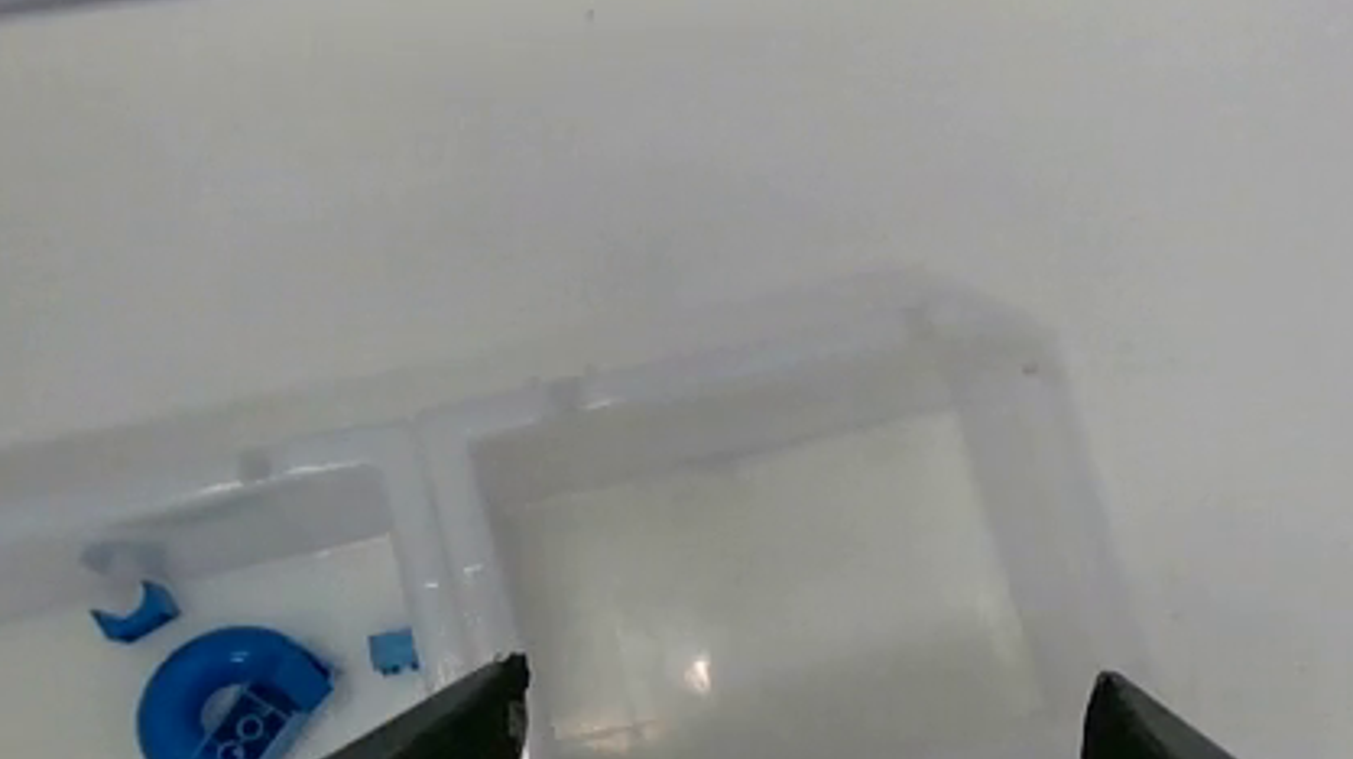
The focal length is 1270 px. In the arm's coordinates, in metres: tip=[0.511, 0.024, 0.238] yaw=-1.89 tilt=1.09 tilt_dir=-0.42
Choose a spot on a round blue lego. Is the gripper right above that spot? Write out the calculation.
Round blue lego: at (231, 711)
Spot straight below the gripper: (691, 753)
Offset right in the image ~ -0.120 m
Offset up in the image ~ 0.008 m
Image right, in the arm's axes = (cos(yaw), sin(yaw)) = (cos(-1.89), sin(-1.89)) = (-0.314, -0.949)
Image up, in the arm's axes = (-sin(yaw), cos(yaw)) = (0.949, -0.314)
Move = offset right * image right + offset up * image up = -0.120 * (-0.314, -0.949) + 0.008 * (0.949, -0.314) = (0.045, 0.111) m
Goal = tip + move = (0.511, 0.024) + (0.045, 0.111) = (0.556, 0.135) m
Distance to move = sqrt(0.045**2 + 0.111**2) = 0.120 m
Lined up (within 0.02 m)? 0.120 >= 0.02, so no
